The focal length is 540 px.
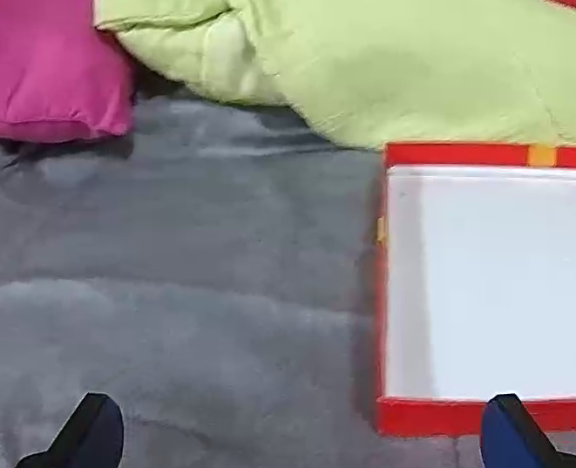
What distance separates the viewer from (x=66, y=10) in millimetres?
546

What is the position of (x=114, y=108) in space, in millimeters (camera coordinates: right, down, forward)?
(-181, -132, 528)

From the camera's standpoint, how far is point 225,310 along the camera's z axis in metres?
0.342

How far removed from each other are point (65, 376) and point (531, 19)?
1.607 feet

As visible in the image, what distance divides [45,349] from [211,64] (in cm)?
31.9

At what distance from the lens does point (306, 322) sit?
328 millimetres

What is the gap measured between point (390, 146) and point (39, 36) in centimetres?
40.3

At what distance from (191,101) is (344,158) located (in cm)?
19.0

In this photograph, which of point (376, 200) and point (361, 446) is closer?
point (361, 446)

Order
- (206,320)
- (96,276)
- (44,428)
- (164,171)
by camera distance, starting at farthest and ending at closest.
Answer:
1. (164,171)
2. (96,276)
3. (206,320)
4. (44,428)

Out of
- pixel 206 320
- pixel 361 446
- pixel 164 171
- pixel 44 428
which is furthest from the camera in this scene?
pixel 164 171

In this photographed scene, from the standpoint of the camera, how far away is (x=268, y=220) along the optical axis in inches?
16.69

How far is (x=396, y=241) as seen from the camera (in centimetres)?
37.9

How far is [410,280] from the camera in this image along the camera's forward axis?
1.125ft

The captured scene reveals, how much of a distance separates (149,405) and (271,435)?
0.073 m

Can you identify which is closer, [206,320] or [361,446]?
[361,446]

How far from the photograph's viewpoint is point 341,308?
1.101ft

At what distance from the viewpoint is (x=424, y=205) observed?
0.413m

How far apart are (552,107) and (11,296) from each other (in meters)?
0.492

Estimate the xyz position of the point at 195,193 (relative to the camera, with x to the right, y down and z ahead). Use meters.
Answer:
(-0.084, -0.037, 0.482)

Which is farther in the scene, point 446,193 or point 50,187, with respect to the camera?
point 50,187

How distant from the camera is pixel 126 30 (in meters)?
0.525

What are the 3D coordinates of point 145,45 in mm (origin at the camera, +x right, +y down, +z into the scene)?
(-149, -199, 525)
